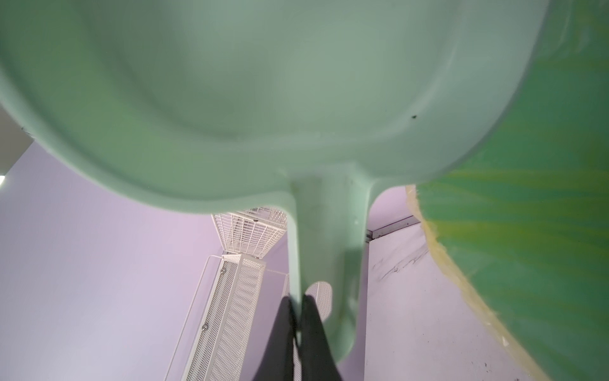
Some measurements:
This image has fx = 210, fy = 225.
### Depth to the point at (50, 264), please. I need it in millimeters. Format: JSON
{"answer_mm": 467}

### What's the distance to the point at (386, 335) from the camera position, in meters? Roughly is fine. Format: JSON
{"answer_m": 0.48}

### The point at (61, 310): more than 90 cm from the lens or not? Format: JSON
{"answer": false}

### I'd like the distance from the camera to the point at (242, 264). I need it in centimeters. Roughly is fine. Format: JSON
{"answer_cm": 42}

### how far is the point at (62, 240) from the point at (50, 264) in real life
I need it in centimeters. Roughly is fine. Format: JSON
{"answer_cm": 5}

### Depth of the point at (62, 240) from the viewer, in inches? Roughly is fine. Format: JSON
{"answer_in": 19}

